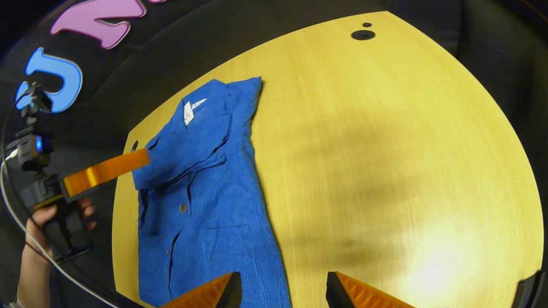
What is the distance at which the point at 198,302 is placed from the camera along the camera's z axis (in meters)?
0.081

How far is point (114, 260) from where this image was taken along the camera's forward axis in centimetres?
52.6

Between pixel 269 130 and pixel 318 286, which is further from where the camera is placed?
pixel 269 130

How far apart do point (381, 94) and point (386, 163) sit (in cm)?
13.4

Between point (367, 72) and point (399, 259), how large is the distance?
0.334 meters

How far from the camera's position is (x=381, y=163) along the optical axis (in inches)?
9.87

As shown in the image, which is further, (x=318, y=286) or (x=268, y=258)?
(x=268, y=258)

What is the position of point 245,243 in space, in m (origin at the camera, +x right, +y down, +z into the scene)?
(-0.042, 0.146, 0.281)

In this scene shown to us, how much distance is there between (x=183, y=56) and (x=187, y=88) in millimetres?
148

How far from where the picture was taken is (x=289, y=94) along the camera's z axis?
1.283ft

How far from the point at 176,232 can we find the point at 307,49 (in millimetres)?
533

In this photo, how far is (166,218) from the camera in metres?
0.402

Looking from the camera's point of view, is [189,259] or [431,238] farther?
[189,259]

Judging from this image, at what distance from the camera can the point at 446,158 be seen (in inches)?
8.13

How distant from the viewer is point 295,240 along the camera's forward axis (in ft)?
0.856

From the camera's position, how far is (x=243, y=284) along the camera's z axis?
0.836 ft

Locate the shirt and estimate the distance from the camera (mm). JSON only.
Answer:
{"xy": [211, 220], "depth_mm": 331}

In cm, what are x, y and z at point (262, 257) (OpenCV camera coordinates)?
(-1.7, 16.0, 26.0)
